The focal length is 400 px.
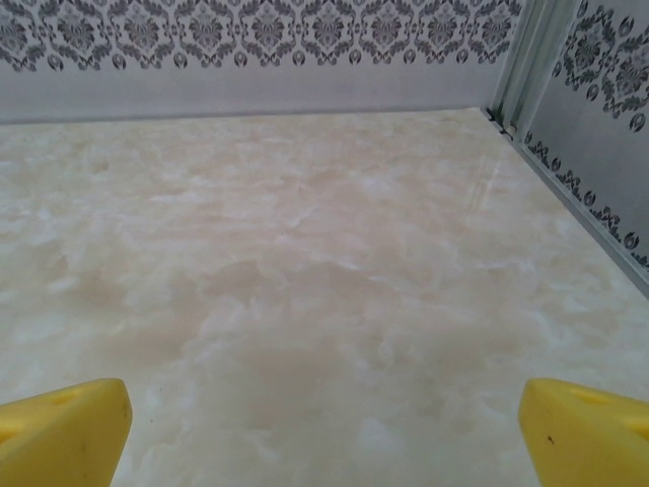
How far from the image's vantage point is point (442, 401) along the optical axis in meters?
0.193

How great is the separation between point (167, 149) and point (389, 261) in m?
0.234

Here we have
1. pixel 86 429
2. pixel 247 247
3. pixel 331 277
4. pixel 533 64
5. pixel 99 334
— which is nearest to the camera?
pixel 86 429

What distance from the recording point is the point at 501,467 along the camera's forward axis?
0.173 metres

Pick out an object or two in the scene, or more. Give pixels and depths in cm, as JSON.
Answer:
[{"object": "grey patterned wall", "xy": [264, 41], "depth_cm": 41.3}, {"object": "metal corner post", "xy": [532, 56], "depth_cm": 44.0}]

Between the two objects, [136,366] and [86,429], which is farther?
[136,366]

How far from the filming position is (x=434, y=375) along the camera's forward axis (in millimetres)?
203

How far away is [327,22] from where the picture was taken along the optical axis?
41.1cm

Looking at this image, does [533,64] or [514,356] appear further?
[533,64]

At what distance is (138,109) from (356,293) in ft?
1.149

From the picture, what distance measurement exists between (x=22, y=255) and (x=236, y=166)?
16.8 centimetres

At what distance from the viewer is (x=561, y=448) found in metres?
0.079

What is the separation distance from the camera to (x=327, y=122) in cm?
41.7

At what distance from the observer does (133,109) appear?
1.432 ft

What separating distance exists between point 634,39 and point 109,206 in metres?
0.449

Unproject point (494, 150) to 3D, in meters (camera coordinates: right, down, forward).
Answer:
(0.165, -0.095, 0.386)

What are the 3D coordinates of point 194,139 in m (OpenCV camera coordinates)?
(-0.124, -0.103, 0.378)

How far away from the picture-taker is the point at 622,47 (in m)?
0.344
